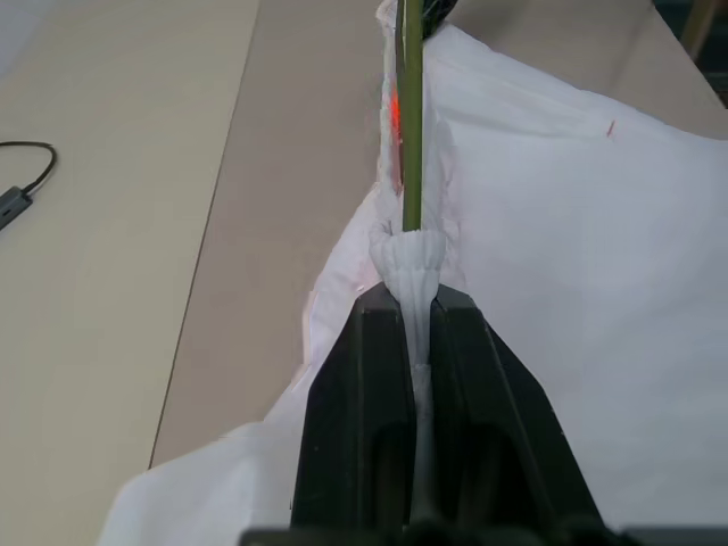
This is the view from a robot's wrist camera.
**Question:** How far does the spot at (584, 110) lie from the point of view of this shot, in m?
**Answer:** ~0.294 m

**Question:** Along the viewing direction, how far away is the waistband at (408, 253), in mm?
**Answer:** ~81 mm

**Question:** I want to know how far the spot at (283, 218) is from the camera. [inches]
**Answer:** ~12.8 in

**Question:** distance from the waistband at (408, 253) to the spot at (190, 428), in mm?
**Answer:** ~228 mm

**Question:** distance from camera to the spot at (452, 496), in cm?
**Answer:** ~6.5 cm

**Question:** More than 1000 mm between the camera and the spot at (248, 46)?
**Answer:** no

